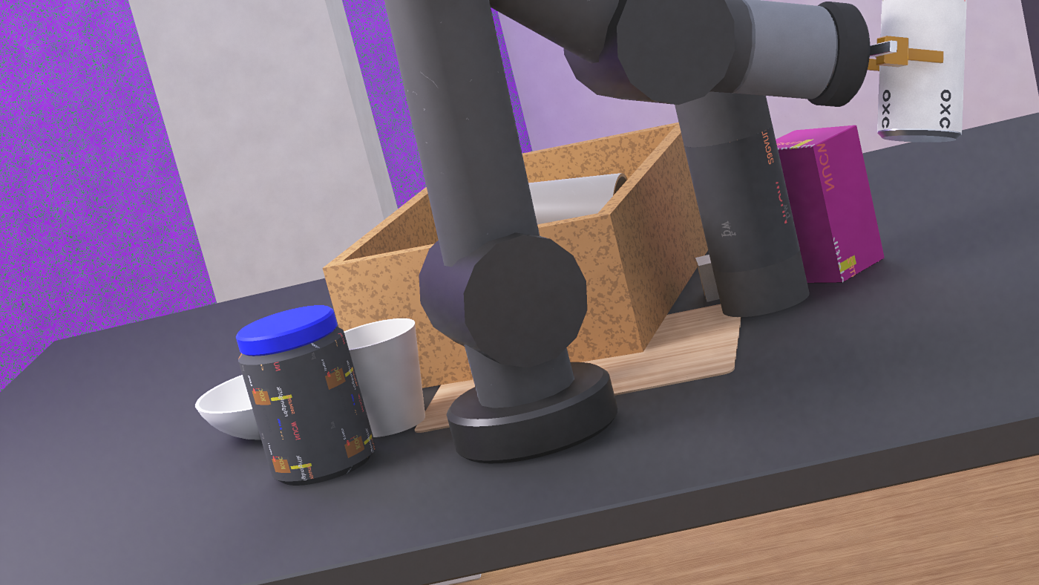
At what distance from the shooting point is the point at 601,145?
1.97 metres

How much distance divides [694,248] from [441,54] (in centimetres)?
54.6

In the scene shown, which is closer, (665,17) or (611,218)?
(665,17)

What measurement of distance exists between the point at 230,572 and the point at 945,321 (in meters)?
0.57

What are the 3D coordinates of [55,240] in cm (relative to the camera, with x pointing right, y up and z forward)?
(-97.4, 10.8, 410.5)

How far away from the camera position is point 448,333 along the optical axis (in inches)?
57.56

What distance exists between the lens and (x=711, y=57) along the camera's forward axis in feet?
4.73

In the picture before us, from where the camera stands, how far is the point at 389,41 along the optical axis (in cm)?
487.2

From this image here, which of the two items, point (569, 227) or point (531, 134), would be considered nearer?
point (569, 227)

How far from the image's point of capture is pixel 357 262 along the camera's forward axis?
1.67m

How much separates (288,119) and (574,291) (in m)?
1.92

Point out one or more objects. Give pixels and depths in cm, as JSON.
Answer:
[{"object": "jar", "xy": [305, 396], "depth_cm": 148.2}, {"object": "box", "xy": [830, 202], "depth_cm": 167.5}]

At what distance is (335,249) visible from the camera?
10.908 feet

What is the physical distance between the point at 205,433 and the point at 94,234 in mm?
2548

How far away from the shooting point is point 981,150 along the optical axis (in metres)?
2.06

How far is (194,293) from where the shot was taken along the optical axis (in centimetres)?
437.8

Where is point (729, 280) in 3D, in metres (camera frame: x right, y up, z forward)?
(0.177, 0.010, 1.650)

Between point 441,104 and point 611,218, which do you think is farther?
point 611,218
